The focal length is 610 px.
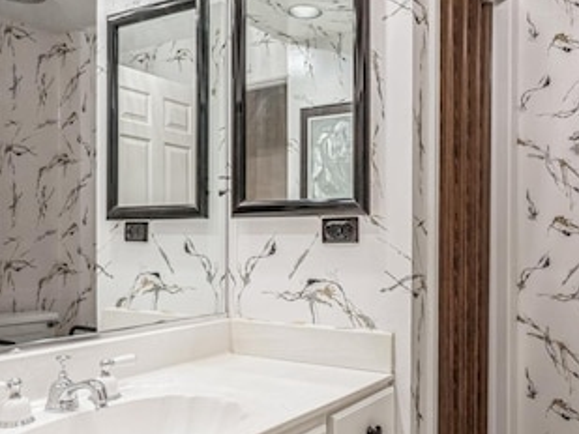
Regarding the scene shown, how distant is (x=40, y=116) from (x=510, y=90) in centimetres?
177

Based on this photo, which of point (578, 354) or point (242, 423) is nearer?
point (242, 423)

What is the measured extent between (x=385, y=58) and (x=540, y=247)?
1.21 meters

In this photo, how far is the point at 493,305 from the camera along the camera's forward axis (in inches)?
94.3

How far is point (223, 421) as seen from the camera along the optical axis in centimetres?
131

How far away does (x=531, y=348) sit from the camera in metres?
2.40

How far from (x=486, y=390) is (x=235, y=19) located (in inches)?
66.2

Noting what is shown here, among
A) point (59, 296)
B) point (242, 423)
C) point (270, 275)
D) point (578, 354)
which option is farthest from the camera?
point (578, 354)

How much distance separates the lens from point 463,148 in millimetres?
2123

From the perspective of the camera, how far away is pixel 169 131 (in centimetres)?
189

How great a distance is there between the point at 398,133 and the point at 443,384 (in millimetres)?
882

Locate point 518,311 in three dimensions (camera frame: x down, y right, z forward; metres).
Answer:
(0.39, 0.95, 2.43)

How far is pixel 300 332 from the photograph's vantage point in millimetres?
1728

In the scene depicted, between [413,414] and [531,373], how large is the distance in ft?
3.45

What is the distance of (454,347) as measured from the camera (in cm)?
203

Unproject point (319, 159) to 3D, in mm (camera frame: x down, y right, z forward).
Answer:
(-161, 90, 1734)

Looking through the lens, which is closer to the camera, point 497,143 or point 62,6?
point 62,6

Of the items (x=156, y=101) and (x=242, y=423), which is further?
(x=156, y=101)

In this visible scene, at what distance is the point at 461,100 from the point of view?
2.12 m

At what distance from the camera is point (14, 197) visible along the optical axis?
1429 mm

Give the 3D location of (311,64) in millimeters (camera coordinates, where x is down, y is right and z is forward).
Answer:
(-438, 70, 1765)

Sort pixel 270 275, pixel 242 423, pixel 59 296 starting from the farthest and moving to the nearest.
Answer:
1. pixel 270 275
2. pixel 59 296
3. pixel 242 423

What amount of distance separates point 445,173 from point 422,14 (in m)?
0.54
